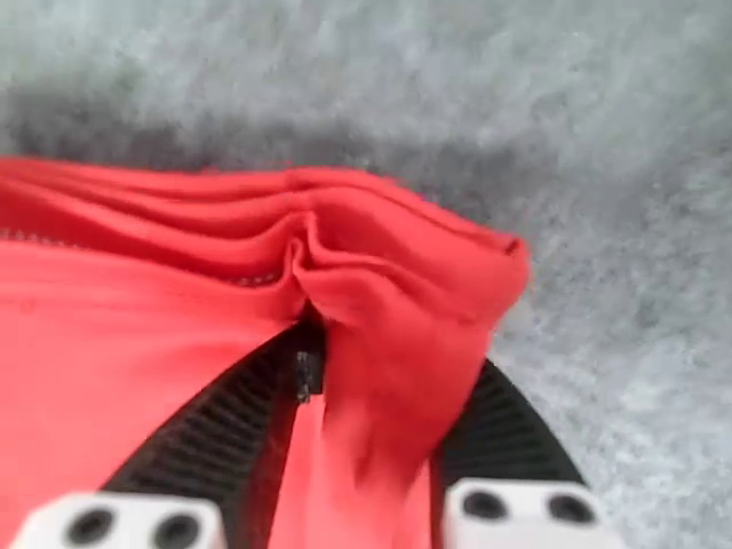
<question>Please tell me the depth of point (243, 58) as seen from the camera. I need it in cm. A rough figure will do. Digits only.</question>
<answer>11</answer>
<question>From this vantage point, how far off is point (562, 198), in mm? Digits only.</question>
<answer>107</answer>
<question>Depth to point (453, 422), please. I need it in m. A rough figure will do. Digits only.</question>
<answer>0.10</answer>
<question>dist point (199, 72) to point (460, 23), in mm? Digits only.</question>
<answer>53</answer>
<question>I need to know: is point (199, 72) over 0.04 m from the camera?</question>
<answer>Yes</answer>
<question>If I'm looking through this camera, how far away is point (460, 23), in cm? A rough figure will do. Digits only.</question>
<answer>10</answer>
